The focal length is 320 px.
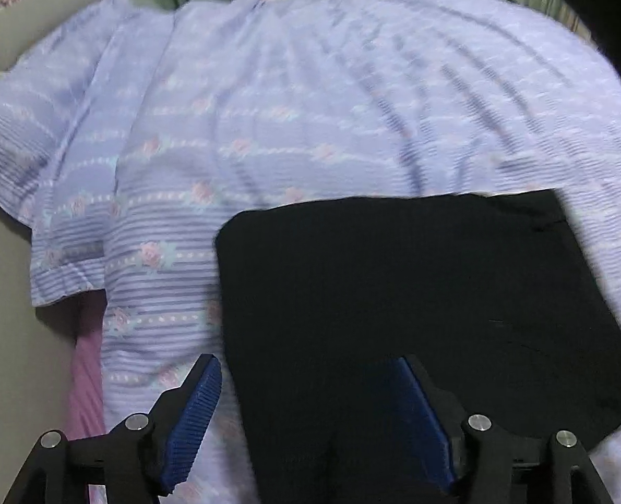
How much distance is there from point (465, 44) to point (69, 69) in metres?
0.781

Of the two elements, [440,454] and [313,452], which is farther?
[313,452]

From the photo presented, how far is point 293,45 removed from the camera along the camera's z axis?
0.456 m

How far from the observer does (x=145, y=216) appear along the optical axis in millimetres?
239

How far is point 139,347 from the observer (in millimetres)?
222

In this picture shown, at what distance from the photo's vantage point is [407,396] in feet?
0.295

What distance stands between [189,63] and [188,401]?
0.395 metres

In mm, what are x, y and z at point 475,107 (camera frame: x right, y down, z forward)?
(254, -229, 418)

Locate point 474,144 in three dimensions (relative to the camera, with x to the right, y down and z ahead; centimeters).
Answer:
(21.5, -14.5, 37.0)

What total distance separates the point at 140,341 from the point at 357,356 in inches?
6.69

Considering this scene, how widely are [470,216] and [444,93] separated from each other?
13.07 inches

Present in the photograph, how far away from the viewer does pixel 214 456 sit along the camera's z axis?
0.664 ft

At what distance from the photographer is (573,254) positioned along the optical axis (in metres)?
0.196

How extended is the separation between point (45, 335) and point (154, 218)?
21.3cm

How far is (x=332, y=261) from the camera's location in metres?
0.193

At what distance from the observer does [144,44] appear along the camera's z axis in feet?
1.361

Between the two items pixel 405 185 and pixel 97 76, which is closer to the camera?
pixel 405 185

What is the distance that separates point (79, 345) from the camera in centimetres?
30.3

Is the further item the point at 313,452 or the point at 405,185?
the point at 405,185

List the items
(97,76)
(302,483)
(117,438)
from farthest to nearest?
(97,76), (302,483), (117,438)

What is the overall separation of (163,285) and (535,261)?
0.925 ft

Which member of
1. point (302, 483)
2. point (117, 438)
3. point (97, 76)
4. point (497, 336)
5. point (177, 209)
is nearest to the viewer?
point (117, 438)

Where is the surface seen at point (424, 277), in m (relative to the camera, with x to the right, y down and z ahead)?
(0.071, 0.015, 0.192)
